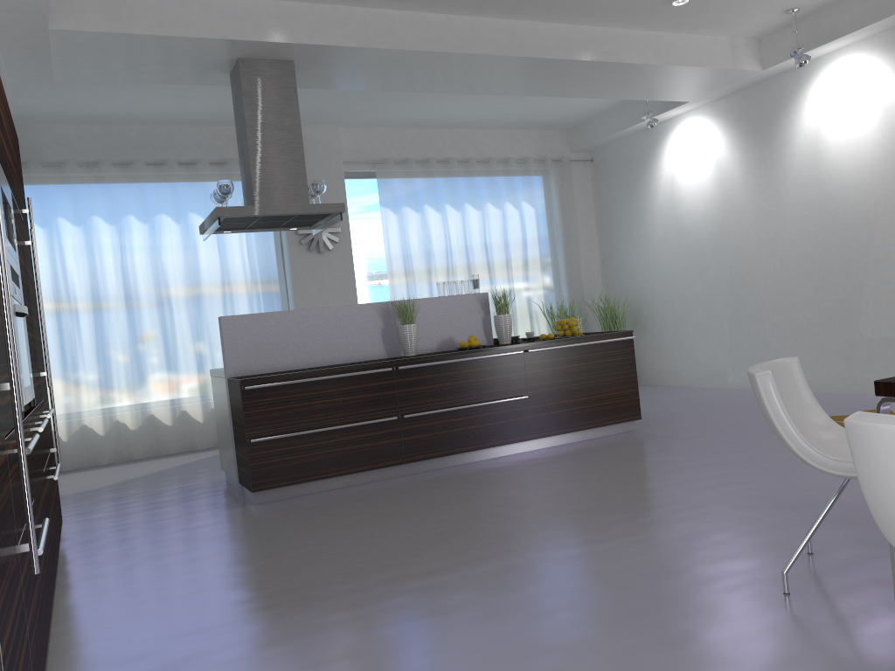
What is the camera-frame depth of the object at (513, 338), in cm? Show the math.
Edge pixels: (493, 340), (521, 338)
True size across the view: about 24.2 cm
Size in the image = sqrt((521 - 493)^2 + (340 - 338)^2) = 28 px
Focal length: about 780 px
Depth = focal length * true size / size in the image = 780 * 24.2 / 28 = 674.1 cm
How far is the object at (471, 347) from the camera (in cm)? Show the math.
Edge pixels: (459, 347), (489, 347)
True size across the view: about 24.1 cm
Size in the image = 489 - 459 = 30 px
Depth = focal length * true size / size in the image = 780 * 24.1 / 30 = 626.6 cm
